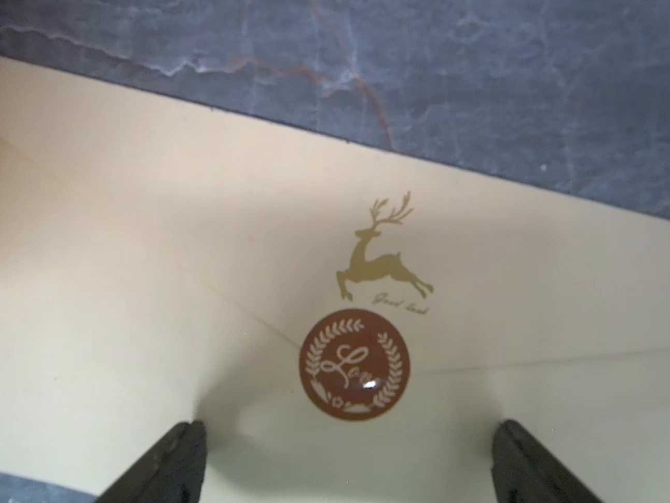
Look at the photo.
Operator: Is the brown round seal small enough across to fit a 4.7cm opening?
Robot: yep
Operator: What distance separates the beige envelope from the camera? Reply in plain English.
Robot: The beige envelope sits 9.6cm from the camera.
